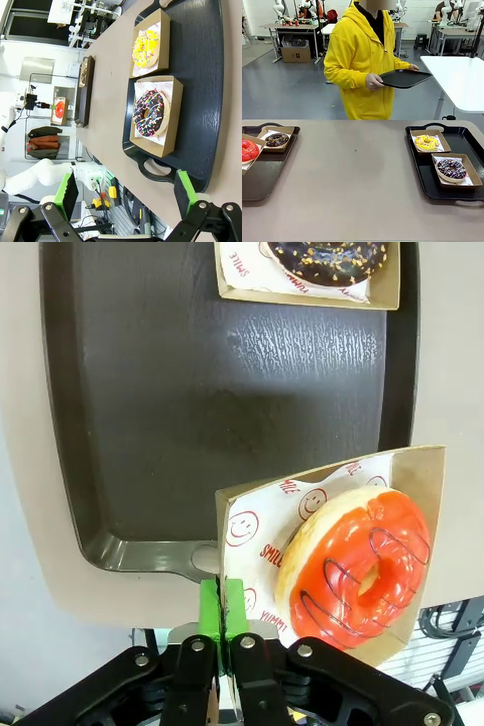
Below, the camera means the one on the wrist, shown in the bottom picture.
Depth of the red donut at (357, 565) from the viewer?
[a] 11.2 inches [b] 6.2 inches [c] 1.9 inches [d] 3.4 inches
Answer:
b
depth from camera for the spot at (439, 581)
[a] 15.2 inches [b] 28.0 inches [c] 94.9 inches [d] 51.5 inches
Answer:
a
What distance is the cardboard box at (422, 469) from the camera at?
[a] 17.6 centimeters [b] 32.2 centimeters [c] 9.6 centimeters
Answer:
a
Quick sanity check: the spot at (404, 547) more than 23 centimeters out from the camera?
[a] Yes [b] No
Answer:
b
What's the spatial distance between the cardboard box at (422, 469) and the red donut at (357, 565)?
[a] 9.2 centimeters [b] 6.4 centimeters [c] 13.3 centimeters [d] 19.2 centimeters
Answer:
b
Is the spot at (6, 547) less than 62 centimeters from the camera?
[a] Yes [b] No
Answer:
b
